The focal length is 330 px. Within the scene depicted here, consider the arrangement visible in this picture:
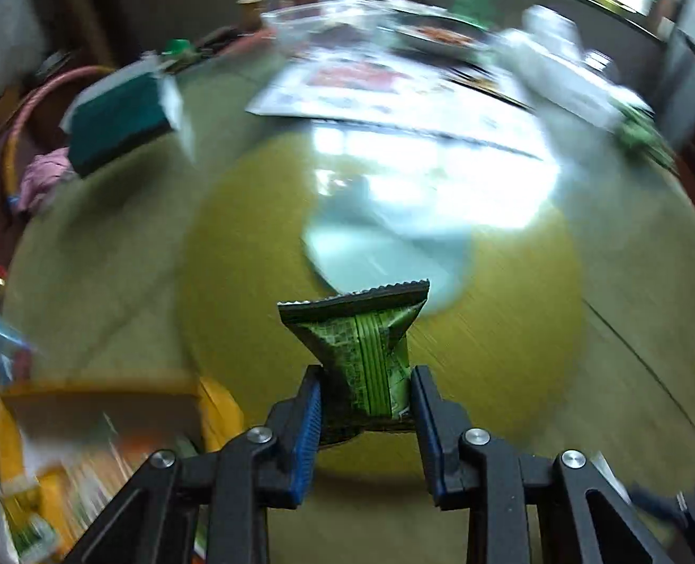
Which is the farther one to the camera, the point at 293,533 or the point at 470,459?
the point at 293,533

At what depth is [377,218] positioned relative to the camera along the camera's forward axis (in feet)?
0.783

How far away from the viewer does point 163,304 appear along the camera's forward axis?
22.6 centimetres

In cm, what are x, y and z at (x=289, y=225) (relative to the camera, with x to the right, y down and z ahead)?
(-4.4, -4.3, 24.2)

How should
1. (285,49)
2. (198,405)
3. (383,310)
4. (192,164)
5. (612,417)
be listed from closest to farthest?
(383,310) → (198,405) → (612,417) → (192,164) → (285,49)

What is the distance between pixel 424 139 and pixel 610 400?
28.4 cm

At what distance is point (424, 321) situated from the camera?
0.671 ft

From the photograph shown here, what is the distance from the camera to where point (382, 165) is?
10.46 inches

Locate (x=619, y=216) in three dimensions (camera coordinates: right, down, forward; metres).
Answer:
(0.287, -0.074, 0.252)

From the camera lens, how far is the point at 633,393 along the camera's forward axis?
0.592 feet

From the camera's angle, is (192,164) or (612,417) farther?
(192,164)

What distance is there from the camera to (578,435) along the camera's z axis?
175 mm

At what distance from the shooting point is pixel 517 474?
0.057m

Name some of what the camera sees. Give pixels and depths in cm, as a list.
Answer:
- green snack (370, 363): 10.3 cm

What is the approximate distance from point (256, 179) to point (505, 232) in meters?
0.212

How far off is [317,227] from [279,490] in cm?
19.6

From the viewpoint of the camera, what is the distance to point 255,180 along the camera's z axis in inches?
10.50

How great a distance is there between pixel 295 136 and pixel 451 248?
18.2 centimetres
